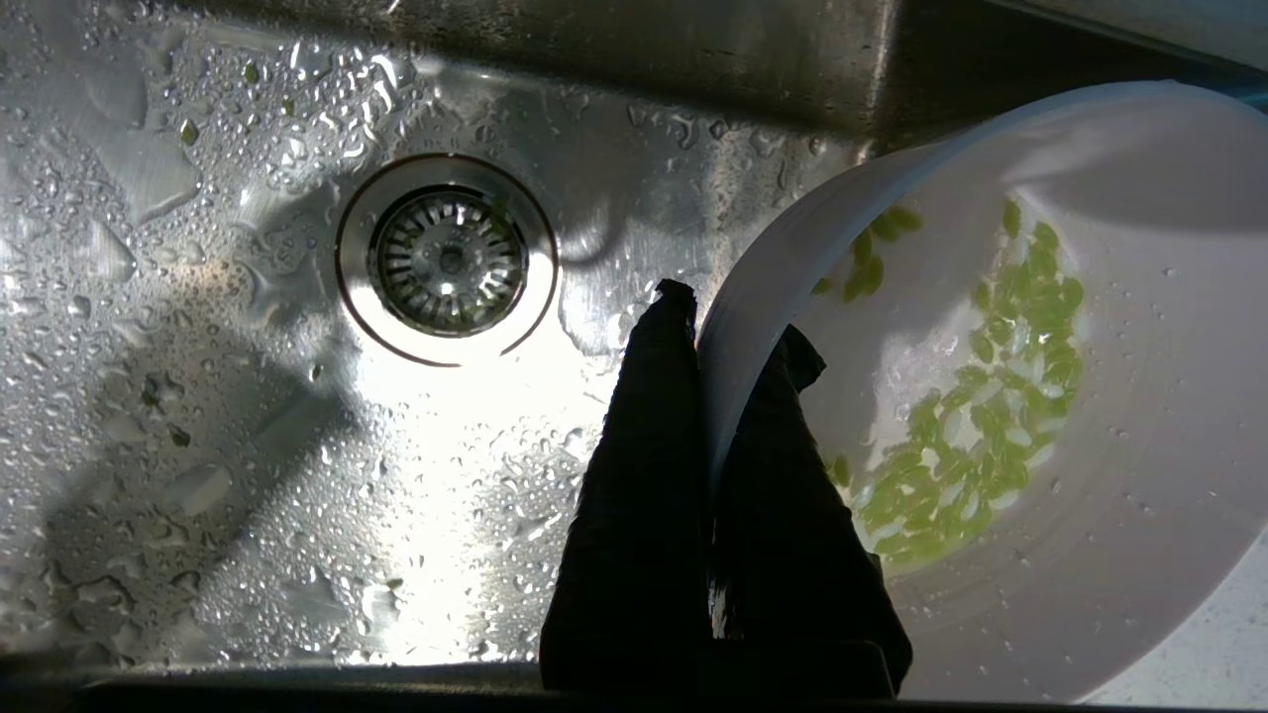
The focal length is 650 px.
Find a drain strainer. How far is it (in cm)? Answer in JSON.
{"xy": [447, 244], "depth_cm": 35.2}
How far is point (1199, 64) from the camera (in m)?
0.185
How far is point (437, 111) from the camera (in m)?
0.330
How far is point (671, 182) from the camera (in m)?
0.360
